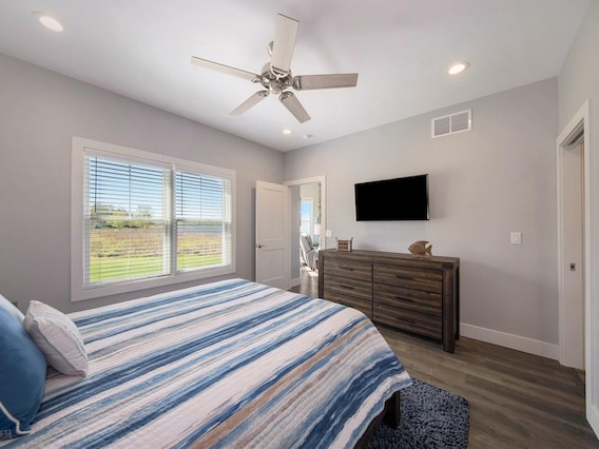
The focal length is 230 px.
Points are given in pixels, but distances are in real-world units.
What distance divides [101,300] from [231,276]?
1638 millimetres

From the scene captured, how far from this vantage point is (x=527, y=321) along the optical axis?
2511mm

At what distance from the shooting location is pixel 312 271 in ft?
20.8

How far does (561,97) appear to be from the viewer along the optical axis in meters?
2.28

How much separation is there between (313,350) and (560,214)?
268 centimetres

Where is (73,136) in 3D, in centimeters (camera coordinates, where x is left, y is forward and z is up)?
(227, 216, 88)

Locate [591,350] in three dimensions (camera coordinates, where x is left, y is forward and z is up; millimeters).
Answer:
(-1872, 1610, -814)

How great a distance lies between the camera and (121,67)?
6.72ft

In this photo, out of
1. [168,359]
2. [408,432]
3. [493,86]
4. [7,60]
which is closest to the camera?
[168,359]

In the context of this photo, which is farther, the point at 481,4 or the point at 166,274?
the point at 166,274

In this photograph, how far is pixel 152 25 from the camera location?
5.35 feet

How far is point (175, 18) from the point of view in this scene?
5.19ft

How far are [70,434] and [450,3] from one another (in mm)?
2790

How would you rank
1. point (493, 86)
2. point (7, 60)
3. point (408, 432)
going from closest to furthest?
point (408, 432), point (7, 60), point (493, 86)

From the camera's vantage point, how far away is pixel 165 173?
288 cm

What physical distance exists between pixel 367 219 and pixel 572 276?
1.98 meters

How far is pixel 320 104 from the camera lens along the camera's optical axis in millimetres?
2790

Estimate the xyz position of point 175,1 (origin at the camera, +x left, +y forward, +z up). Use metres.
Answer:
(0.82, 1.46, 1.47)

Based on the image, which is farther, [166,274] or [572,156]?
[166,274]

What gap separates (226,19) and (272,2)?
371 millimetres

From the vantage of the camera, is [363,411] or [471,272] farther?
[471,272]

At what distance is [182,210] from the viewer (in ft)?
10.0

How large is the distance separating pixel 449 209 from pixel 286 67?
249cm
